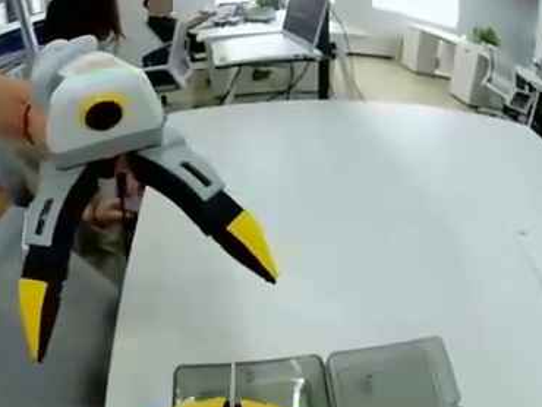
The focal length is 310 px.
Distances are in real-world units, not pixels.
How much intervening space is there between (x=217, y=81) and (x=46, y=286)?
9.431 ft

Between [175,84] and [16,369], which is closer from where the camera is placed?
[16,369]

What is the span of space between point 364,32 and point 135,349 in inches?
93.22

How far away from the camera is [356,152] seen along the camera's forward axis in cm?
53.4

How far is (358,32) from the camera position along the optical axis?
1.961 meters

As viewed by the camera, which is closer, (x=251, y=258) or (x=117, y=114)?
(x=117, y=114)

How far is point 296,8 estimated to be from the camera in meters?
0.822

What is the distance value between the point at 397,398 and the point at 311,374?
78 millimetres

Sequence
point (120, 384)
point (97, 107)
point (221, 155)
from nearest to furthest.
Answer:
point (97, 107) → point (120, 384) → point (221, 155)

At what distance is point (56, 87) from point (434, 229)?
17.25 inches

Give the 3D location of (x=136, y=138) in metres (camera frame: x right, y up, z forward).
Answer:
(-0.084, 0.045, 0.185)

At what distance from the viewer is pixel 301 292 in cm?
31.1

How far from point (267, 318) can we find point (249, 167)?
271 mm

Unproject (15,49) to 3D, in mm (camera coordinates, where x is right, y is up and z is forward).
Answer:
(-1893, 1375, 1602)

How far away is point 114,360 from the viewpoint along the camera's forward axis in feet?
0.798

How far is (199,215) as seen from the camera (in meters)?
0.201

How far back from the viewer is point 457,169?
1.699 feet

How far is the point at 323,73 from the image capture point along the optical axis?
89.9cm

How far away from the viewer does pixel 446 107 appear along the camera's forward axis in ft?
9.640

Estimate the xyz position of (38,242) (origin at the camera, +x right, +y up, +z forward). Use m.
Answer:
(-0.138, -0.017, 0.147)

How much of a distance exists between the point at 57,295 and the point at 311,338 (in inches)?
8.65

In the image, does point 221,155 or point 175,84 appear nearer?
point 221,155

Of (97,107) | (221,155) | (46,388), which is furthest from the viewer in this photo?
(221,155)
